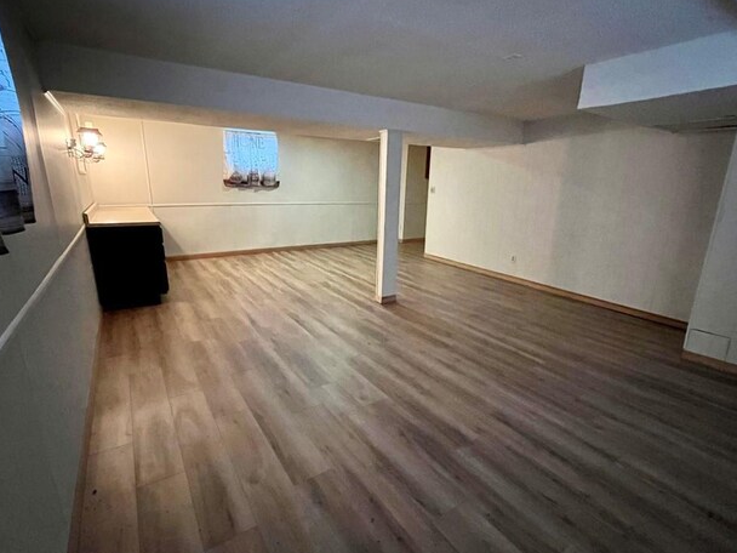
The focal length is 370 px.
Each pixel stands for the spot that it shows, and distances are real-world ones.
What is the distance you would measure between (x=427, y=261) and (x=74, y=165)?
5208mm

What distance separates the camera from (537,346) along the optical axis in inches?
131

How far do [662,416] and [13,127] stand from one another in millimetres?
3607

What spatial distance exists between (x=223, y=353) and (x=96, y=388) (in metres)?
0.85

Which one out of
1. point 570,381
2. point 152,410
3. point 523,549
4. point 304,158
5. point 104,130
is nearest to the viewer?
point 523,549

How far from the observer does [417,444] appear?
201 centimetres

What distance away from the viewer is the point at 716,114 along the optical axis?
285 cm

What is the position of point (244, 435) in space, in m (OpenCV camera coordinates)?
(-0.69, 0.89, 2.04)

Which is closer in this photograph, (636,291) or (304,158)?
(636,291)

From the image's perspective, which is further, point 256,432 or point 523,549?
point 256,432

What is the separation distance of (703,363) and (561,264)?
208cm

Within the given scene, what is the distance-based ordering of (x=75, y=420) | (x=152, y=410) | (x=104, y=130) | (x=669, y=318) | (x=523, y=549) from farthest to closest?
(x=104, y=130) → (x=669, y=318) → (x=152, y=410) → (x=75, y=420) → (x=523, y=549)

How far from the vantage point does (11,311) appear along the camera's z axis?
1183 millimetres

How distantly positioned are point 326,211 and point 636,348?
232 inches

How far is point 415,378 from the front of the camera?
2.69 meters

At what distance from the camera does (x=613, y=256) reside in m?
4.42

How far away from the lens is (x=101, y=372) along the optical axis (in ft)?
8.77

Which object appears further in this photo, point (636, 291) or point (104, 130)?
point (104, 130)

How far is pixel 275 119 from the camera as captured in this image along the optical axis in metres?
3.48

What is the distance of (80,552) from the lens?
137 centimetres

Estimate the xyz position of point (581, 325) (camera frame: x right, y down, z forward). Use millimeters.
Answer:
(2264, 522, 3896)

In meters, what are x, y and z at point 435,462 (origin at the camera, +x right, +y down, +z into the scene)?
(0.35, 0.96, 1.88)

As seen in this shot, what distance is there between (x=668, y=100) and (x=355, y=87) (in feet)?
7.94
